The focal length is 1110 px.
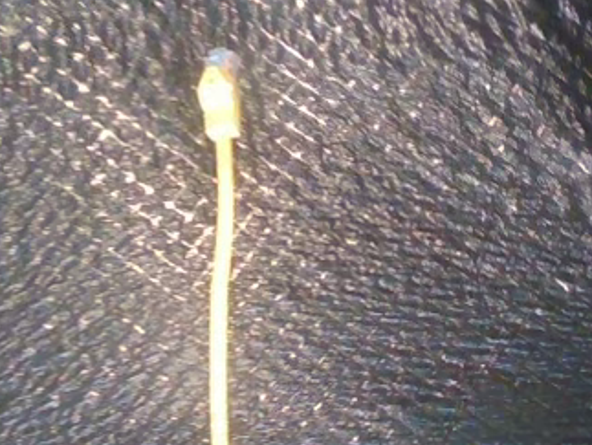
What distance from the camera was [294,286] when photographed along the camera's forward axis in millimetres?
412

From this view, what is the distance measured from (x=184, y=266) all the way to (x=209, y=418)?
57mm

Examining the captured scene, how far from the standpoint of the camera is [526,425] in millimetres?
401

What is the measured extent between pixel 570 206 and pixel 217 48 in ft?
0.49

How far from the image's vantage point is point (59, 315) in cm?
40.2

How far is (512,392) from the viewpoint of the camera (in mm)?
405

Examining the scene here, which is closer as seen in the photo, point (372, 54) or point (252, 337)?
point (252, 337)

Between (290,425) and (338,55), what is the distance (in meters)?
0.15

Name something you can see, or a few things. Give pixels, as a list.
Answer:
- cable [220, 414]

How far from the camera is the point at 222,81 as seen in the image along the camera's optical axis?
42.0cm

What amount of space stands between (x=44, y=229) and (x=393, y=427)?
0.476 feet

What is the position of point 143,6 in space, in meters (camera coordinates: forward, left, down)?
(0.439, 0.059, -0.083)

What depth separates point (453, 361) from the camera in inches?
16.05

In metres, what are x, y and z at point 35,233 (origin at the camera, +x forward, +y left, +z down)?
(0.410, 0.094, 0.004)

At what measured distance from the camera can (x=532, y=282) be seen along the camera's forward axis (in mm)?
420

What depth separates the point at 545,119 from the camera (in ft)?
1.44

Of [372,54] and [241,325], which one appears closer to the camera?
[241,325]
